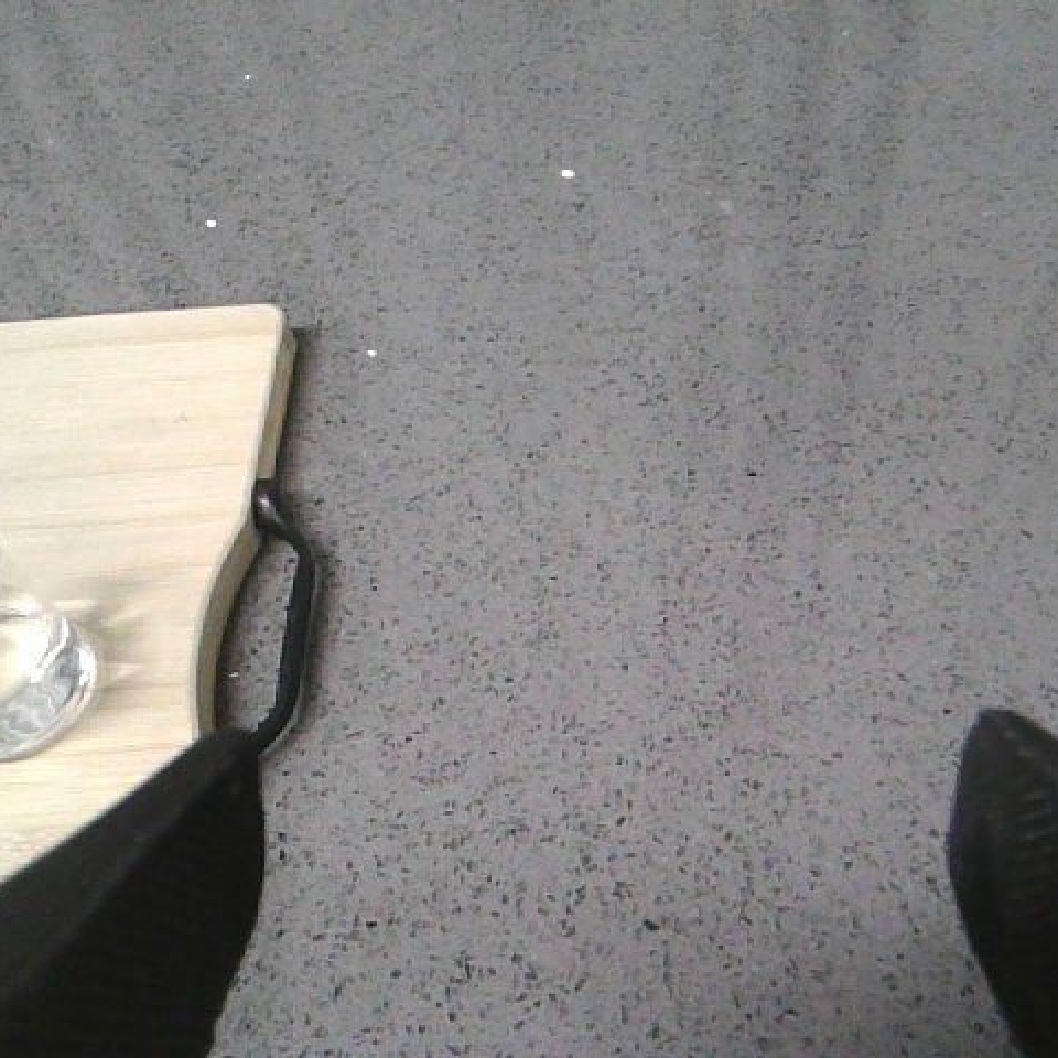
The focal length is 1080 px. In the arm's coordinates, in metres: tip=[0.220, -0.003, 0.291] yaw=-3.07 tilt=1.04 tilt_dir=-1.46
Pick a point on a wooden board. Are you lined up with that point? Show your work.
Wooden board: at (113, 439)
Where the gripper would land, going straight down: below the image
Gap right in the image ≈ -0.180 m
Gap up in the image ≈ 0.202 m
Image right, in the arm's axes = (cos(yaw), sin(yaw)) = (cos(-3.07), sin(-3.07)) = (-0.997, -0.072)
Image up, in the arm's axes = (-sin(yaw), cos(yaw)) = (0.072, -0.997)
Move = gap right × image right + gap up × image up = -0.180 × (-0.997, -0.072) + 0.202 × (0.072, -0.997) = (0.194, -0.188) m
Target = tip + move = (0.220, -0.003) + (0.194, -0.188) = (0.414, -0.191) m
Length of the move = √(0.194² + (-0.188)²) = 0.270 m
Lined up (within 0.02 m)? 0.270 ≥ 0.02, so no
